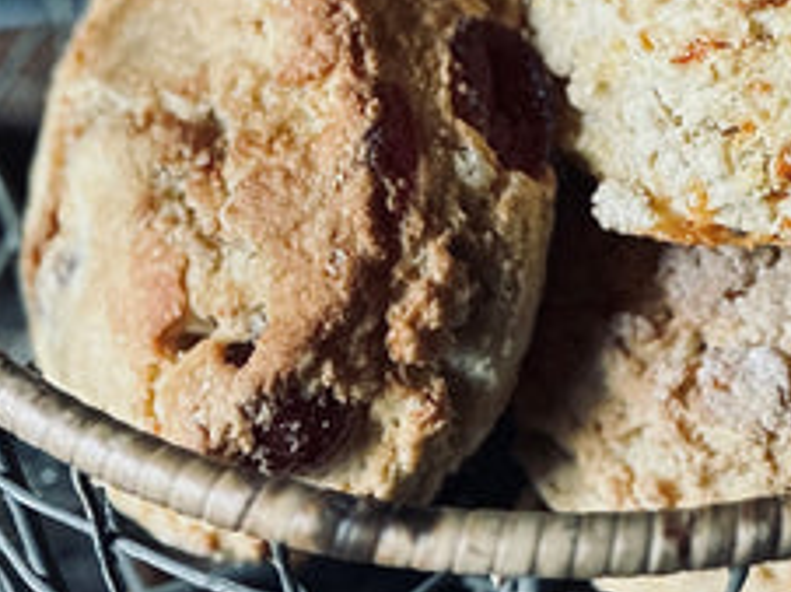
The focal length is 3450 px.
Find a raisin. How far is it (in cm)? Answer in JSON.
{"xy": [505, 92], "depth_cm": 34.2}
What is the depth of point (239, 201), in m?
0.334
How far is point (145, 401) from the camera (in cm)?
33.0
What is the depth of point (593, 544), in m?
0.299
